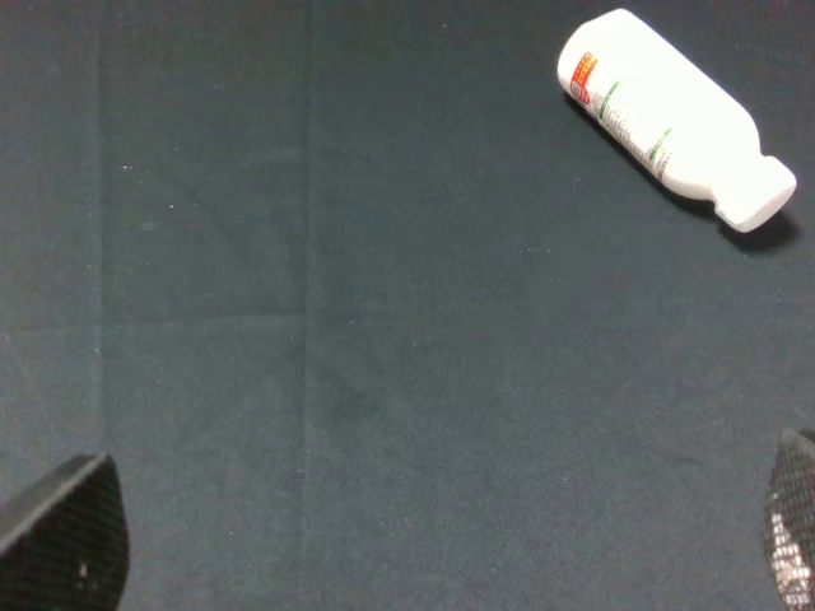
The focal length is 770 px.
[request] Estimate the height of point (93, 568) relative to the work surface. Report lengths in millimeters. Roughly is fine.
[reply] ~243 millimetres
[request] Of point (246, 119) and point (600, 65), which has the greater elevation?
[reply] point (600, 65)
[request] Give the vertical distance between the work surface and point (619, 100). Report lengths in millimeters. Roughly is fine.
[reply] ~35 millimetres
